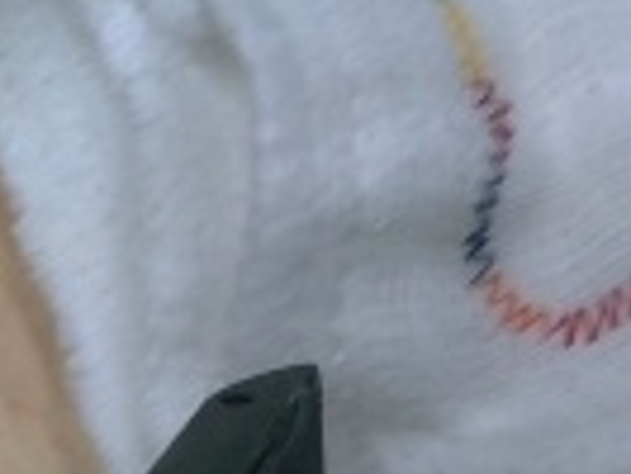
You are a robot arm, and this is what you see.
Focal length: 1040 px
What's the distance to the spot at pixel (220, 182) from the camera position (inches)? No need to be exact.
Along the camera's viewing axis, the spot at pixel (220, 182) is 5 in out.
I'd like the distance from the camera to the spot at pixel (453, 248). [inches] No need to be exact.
The spot at pixel (453, 248) is at a depth of 5 in.
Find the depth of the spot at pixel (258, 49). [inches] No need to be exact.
Along the camera's viewing axis, the spot at pixel (258, 49) is 4 in out.
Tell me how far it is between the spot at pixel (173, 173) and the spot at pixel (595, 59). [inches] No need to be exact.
The spot at pixel (173, 173) and the spot at pixel (595, 59) are 2 in apart.
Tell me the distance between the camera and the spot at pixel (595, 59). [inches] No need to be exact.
The z-distance from the camera to the spot at pixel (595, 59) is 5 in.
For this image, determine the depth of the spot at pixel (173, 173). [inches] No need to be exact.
Relative to the camera, the spot at pixel (173, 173) sits at a depth of 5 in.
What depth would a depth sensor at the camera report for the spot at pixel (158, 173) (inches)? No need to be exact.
In this image, the depth of the spot at pixel (158, 173) is roughly 5 in.
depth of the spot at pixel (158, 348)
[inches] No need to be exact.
The distance from the camera to the spot at pixel (158, 348) comes out to 4 in.
